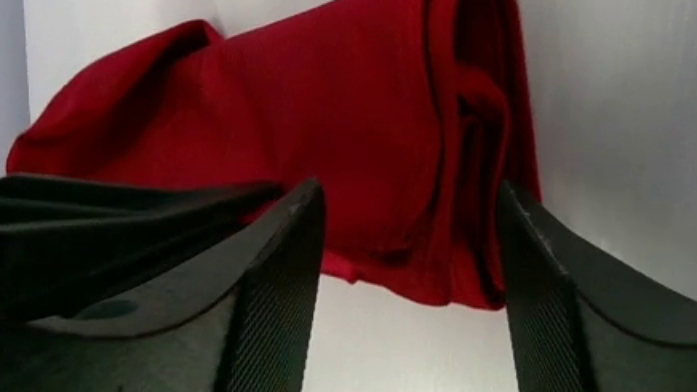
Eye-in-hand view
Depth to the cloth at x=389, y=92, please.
167mm

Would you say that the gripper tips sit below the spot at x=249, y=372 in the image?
no

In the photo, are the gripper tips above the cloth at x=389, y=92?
no

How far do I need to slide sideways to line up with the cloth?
left: 5mm

